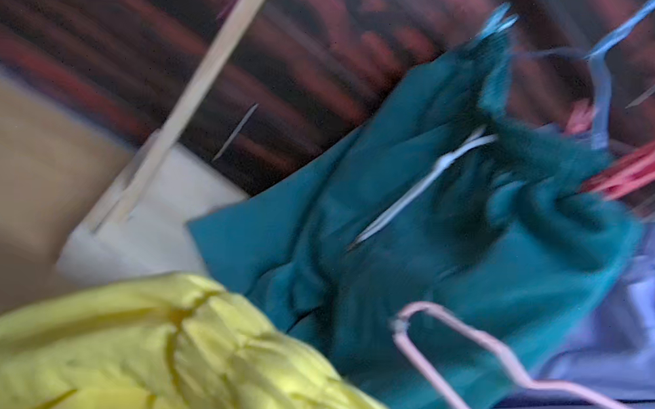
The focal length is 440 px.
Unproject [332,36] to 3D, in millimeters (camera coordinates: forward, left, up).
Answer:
(583, -5, 198)

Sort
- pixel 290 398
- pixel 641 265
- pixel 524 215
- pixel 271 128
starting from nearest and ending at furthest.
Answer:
pixel 290 398
pixel 524 215
pixel 641 265
pixel 271 128

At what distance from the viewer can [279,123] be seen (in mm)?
651

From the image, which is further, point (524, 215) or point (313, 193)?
point (313, 193)

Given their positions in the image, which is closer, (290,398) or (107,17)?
(290,398)

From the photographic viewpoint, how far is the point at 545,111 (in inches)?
26.91

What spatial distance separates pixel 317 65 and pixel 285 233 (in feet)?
0.702

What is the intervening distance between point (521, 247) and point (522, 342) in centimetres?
6.2

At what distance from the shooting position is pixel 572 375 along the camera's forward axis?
42.1 centimetres

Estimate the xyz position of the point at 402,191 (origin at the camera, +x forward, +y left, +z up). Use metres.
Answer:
(0.494, -0.082, 0.012)

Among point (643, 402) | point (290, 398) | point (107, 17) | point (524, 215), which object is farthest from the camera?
point (107, 17)

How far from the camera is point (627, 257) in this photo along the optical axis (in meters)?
0.293

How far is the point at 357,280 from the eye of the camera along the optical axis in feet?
1.425

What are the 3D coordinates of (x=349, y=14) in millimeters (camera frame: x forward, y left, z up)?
(569, -26, 217)

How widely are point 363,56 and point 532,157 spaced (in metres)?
0.300

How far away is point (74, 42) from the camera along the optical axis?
554mm

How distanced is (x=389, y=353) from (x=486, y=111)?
22.3 centimetres

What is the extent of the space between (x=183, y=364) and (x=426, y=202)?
0.391m

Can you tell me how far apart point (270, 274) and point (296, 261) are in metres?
0.037

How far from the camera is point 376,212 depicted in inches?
19.82

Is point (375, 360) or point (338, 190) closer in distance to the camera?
point (375, 360)

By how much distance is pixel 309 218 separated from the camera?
57.3 centimetres

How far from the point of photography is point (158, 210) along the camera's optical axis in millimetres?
576
